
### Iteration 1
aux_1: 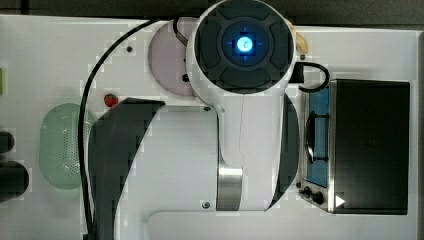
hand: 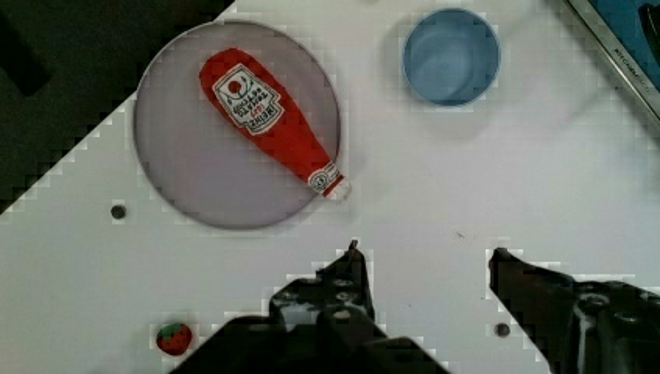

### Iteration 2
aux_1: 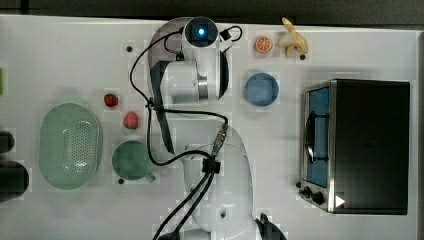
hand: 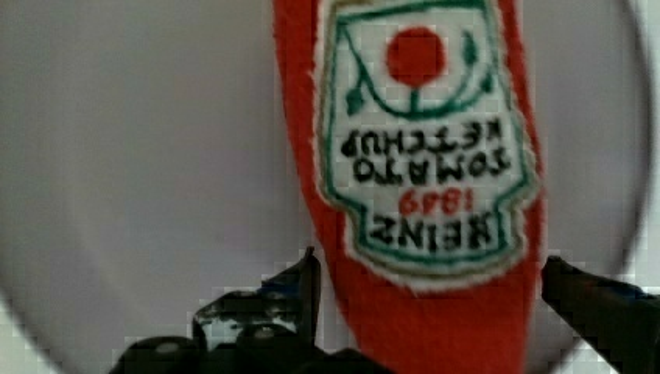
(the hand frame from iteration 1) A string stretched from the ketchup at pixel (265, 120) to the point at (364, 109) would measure 12.8 centimetres.
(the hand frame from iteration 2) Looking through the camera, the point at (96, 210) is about 17.7 centimetres away.
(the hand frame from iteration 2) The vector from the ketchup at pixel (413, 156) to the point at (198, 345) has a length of 7.5 centimetres.
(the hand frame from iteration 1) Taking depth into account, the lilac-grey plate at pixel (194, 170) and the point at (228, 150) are 4.8 centimetres apart.
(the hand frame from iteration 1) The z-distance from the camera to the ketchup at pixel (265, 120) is 53.7 centimetres.
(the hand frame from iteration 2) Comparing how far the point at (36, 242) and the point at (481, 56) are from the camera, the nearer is the point at (481, 56).
